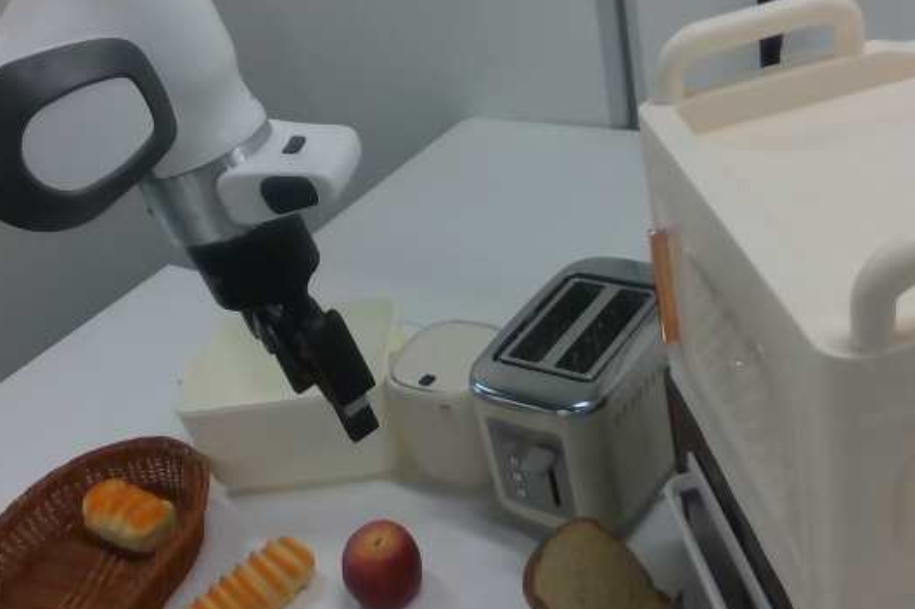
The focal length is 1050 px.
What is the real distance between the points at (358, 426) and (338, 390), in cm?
4.7
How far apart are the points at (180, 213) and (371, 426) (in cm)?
18.8
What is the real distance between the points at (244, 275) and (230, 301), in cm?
2.4
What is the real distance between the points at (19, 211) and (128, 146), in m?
0.064
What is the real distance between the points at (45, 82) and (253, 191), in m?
0.131
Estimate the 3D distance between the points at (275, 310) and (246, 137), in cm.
11.6
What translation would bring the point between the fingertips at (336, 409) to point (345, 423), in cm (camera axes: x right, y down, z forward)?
1.1, 0.4, -5.3
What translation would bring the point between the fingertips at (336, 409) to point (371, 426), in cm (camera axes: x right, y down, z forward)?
2.7, 0.7, -5.0
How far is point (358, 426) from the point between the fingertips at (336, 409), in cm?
5.9
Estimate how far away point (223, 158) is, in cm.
59.9
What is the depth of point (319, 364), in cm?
64.5
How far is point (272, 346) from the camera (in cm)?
74.3
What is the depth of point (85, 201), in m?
0.543
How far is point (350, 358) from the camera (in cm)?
65.2
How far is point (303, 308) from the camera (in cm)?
66.3
